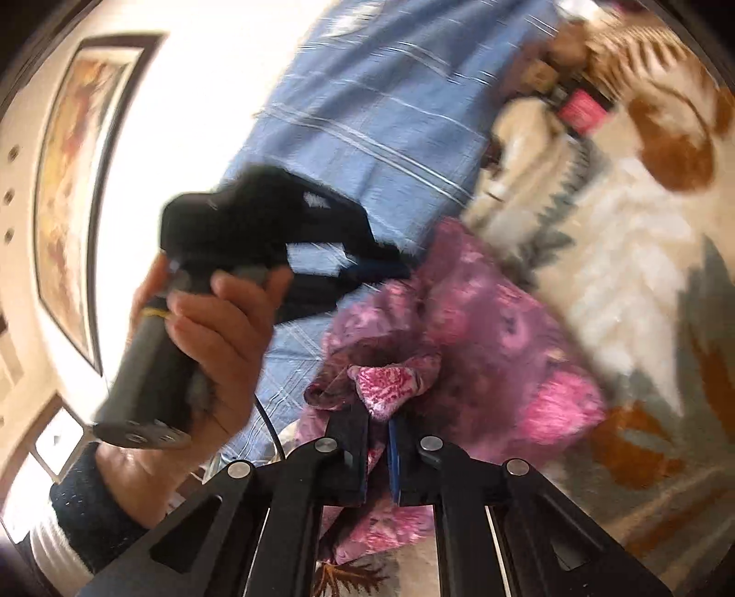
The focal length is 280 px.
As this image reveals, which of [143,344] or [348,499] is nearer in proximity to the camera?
[348,499]

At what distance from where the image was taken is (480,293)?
0.156m

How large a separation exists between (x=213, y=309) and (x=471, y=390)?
14.0cm

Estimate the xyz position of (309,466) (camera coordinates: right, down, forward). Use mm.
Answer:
(-18, 44, 70)

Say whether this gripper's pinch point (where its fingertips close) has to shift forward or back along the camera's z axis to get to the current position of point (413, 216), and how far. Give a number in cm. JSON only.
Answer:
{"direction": "forward", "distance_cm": 21.3}

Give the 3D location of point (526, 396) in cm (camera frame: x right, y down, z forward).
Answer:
(6.6, 3.6, 10.4)

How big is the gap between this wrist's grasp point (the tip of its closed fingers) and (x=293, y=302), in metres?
0.091

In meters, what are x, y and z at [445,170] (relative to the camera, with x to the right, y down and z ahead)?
(0.090, -0.176, 0.306)

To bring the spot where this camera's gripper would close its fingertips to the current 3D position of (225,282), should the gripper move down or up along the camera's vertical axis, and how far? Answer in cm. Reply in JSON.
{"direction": "up", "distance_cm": 5.3}

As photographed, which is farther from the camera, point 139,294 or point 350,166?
point 350,166

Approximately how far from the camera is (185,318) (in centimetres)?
12.3

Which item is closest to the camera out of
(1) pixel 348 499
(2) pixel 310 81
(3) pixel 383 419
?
(1) pixel 348 499

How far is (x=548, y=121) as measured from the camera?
0.183m

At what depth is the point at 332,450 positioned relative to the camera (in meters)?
0.078

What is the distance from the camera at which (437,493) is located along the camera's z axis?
0.065m

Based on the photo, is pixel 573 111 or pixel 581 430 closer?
pixel 581 430

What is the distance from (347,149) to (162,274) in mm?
323

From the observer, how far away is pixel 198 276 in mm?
146

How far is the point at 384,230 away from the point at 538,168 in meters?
0.216

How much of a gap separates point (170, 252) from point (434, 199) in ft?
0.957

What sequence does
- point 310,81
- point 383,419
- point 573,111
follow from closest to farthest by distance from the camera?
1. point 383,419
2. point 573,111
3. point 310,81

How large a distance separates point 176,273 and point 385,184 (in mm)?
292

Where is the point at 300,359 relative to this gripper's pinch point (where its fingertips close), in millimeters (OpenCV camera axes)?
(-131, 49, 362)

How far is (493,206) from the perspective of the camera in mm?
236

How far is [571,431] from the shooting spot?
3.26 inches

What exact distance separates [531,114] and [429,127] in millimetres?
142

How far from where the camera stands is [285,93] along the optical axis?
1.047 ft
